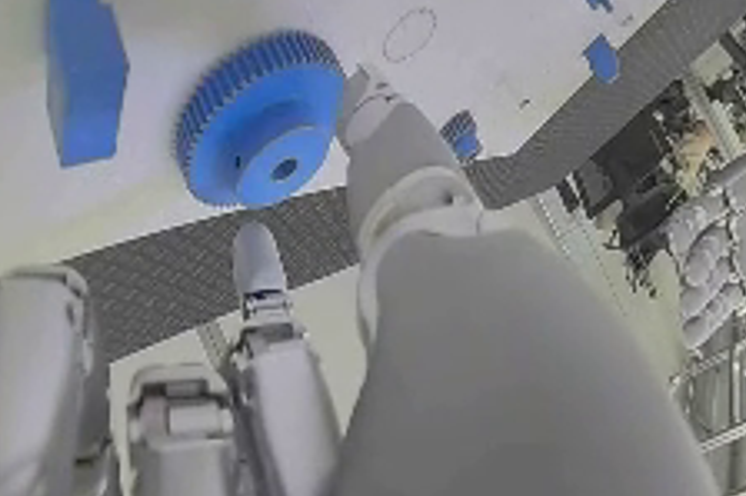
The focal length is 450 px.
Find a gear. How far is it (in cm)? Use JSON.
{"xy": [261, 114], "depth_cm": 13.1}
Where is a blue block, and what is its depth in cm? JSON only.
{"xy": [84, 68], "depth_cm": 6.5}
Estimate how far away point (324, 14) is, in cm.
12.8
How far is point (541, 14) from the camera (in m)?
0.209
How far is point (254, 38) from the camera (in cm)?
11.9
